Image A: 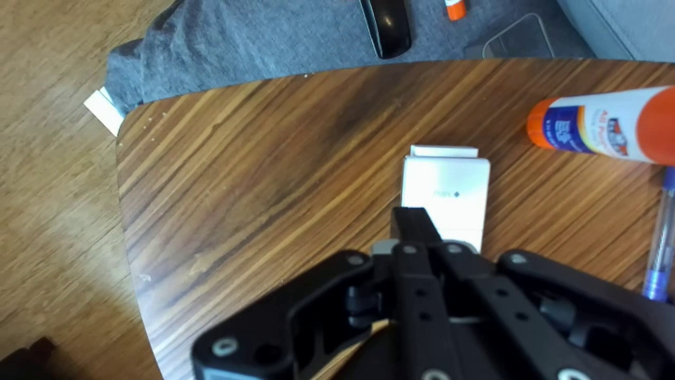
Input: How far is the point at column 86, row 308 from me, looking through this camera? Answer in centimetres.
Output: Roughly 124.8 cm.
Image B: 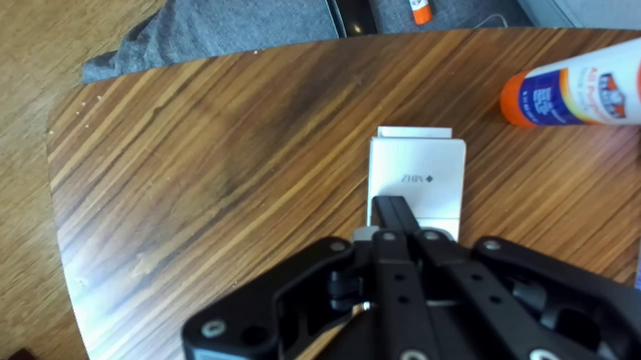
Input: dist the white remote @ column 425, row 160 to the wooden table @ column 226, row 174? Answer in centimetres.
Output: Roughly 9.7 cm.
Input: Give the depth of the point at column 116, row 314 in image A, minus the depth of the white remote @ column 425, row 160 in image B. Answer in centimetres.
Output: 108.4 cm.
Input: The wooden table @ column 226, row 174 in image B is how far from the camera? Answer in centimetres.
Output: Roughly 18.4 cm.
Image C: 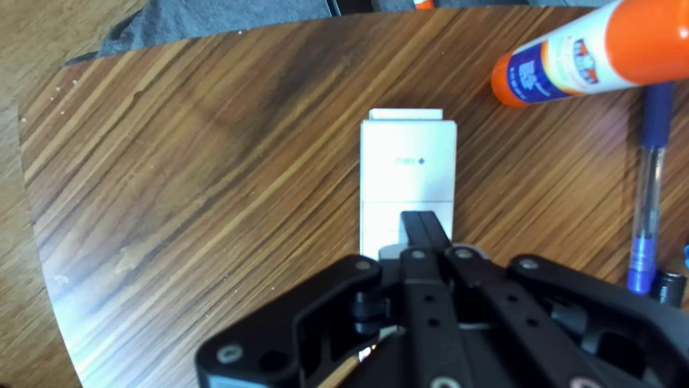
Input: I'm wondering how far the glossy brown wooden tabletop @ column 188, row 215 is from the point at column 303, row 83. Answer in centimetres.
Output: Roughly 8.5 cm.
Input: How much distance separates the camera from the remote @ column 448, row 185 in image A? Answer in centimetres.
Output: Roughly 19.6 cm.
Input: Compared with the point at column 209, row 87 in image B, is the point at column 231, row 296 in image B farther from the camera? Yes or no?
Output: No.
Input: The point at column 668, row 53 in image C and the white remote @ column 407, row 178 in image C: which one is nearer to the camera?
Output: The point at column 668, row 53 in image C.
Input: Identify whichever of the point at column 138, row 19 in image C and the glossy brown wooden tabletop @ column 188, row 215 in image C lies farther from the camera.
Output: The point at column 138, row 19 in image C.
